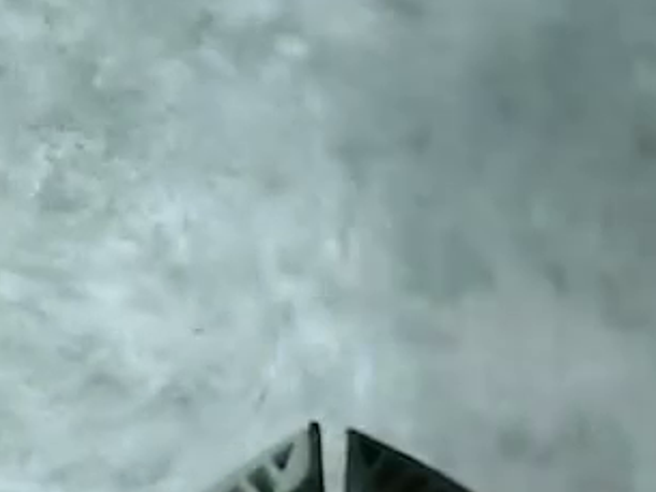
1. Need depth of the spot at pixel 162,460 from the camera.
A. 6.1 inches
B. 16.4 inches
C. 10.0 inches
A
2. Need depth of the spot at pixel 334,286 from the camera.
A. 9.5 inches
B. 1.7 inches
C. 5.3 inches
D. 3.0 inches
C
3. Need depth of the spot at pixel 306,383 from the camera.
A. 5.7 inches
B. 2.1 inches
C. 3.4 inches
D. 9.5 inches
A
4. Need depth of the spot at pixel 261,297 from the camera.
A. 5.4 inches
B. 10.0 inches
A
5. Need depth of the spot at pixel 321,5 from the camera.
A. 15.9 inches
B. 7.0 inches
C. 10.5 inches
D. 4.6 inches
D
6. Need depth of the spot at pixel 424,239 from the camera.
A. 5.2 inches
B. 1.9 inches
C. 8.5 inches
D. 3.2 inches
A
